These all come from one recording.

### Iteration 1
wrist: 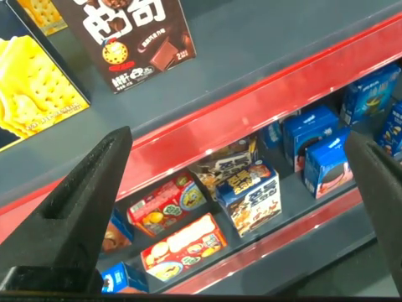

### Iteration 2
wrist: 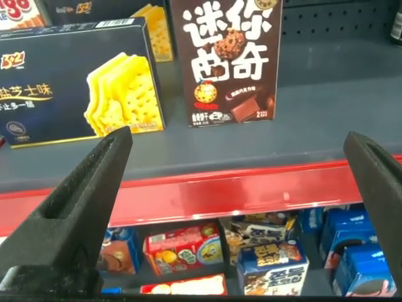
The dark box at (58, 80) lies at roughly 24.9 cm from the camera.
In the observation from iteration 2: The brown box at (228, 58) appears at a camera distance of 23.9 cm.
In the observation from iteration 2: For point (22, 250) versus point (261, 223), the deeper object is point (261, 223).
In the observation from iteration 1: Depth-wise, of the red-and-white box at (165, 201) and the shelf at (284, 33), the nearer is the shelf.
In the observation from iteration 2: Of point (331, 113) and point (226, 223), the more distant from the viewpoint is point (226, 223).
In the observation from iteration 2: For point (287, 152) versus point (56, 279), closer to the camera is point (56, 279).
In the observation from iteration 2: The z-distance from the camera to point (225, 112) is 27.3 cm.
